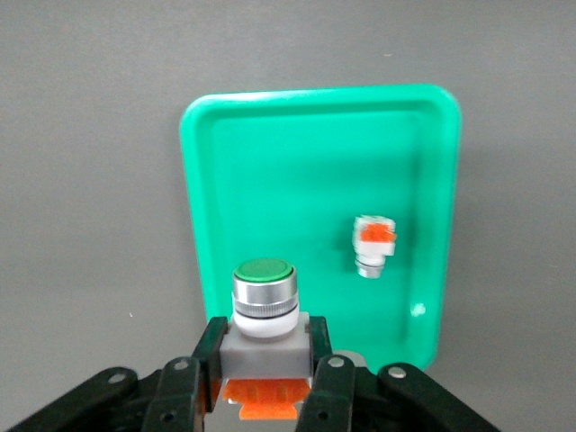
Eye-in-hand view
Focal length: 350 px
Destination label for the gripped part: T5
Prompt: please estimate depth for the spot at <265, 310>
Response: 14.3 cm

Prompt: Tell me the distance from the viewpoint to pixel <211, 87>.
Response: 34.3 cm

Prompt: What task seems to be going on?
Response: Picking or placing small parts at a tray.

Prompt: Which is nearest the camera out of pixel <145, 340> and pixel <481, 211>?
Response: pixel <481, 211>

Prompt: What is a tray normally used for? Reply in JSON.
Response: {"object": "tray", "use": "holding or carrying items"}

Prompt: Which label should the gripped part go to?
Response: The gripped part should go to T5.

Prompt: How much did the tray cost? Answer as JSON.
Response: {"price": null, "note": "can't tell from the photo"}

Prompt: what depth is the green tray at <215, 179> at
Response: 37.2 cm

